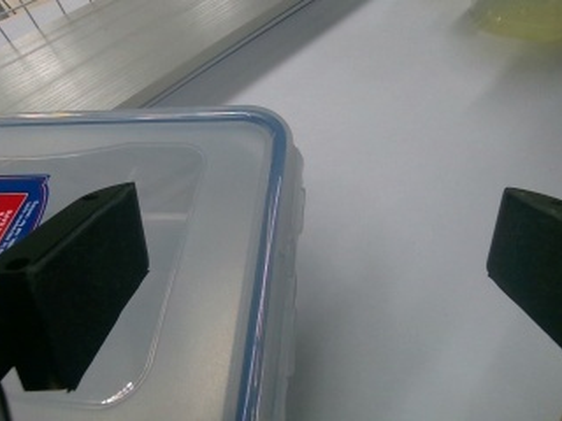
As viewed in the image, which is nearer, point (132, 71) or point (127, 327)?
point (127, 327)

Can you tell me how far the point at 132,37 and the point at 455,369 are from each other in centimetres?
30.2

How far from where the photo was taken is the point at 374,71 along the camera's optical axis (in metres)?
0.260

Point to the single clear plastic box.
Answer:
(211, 256)

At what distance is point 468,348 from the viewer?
5.79 inches

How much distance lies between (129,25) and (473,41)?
0.858 feet

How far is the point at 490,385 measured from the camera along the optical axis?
13.9cm

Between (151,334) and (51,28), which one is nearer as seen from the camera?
(151,334)

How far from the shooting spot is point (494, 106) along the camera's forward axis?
0.743 ft

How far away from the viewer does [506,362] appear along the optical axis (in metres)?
0.143

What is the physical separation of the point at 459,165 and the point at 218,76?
17.4 cm

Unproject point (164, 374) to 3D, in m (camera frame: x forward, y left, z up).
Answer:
(0.154, 0.047, -0.066)

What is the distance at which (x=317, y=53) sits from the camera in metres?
0.279

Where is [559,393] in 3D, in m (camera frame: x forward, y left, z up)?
(0.134, -0.101, -0.067)

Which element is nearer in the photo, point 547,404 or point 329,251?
point 547,404

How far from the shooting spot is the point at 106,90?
0.253m

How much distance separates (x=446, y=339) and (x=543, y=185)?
101mm

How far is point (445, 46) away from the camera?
26.7 centimetres
